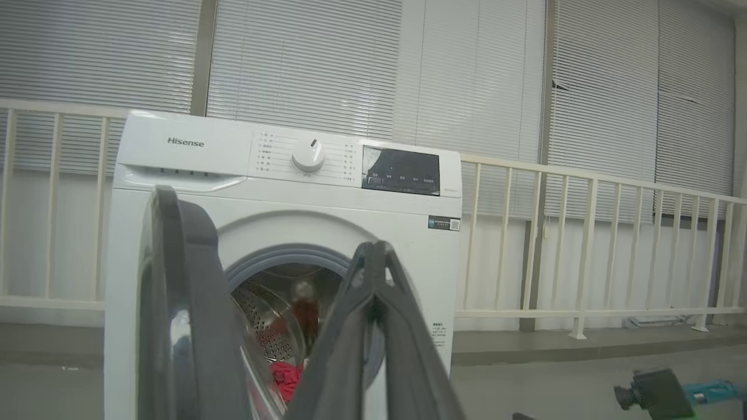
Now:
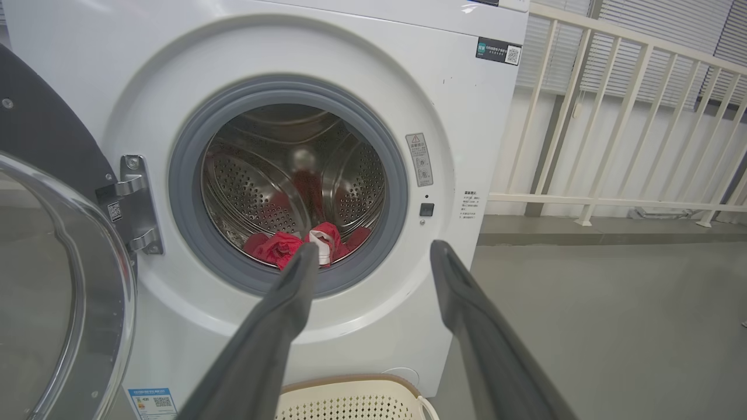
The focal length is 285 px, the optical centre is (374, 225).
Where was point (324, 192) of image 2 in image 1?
[320, 320]
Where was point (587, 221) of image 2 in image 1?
[581, 335]
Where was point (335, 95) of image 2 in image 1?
[329, 256]
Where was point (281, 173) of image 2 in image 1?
[283, 303]
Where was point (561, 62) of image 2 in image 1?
[522, 195]
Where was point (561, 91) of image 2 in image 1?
[528, 217]
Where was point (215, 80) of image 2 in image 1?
[245, 249]
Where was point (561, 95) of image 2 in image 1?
[529, 221]
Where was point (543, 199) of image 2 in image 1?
[532, 314]
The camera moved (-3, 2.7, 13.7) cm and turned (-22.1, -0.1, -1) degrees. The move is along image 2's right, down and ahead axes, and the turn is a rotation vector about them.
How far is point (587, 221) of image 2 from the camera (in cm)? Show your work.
Same point in image 1: (581, 335)
Lens distortion: small
With the camera's turn undone = (581, 335) rotated by (22.1, 0.1, 1) degrees = (567, 223)
Shift in x = 567 − 587 = -20 px
Pixels from centre = 567 − 374 = 193 px
Depth = (focal length × move right − pixels from centre × move ahead) / shift = (285 × (-3) − 193 × 13.7) / (-20) = (-855 − 2644.1) / (-20) = -3499.1 / (-20) = 175.0 cm
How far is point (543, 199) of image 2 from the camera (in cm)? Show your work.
Same point in image 1: (532, 314)
Lens distortion: small
With the camera's turn undone = (532, 314) rotated by (22.1, 0.1, 1) degrees = (525, 204)
Shift in x = 525 − 543 = -18 px
Pixels from centre = 525 − 374 = 151 px
Depth = (focal length × move right − pixels from centre × move ahead) / shift = (285 × (-3) − 151 × 13.7) / (-18) = (-855 − 2068.7) / (-18) = -2923.7 / (-18) = 162.4 cm
